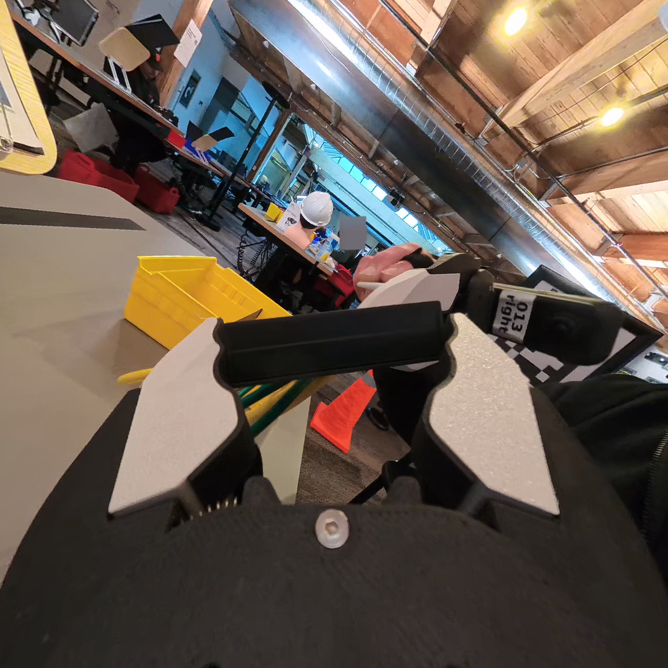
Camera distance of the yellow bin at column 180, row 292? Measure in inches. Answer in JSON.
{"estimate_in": 15.4}
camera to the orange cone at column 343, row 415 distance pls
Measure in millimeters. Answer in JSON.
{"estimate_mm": 1742}
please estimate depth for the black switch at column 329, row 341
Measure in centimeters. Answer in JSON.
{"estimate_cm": 11.0}
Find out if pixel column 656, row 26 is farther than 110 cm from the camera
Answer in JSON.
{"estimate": true}
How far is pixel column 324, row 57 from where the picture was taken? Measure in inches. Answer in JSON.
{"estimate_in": 141.3}
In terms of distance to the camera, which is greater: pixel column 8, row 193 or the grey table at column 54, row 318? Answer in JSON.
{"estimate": "pixel column 8, row 193"}
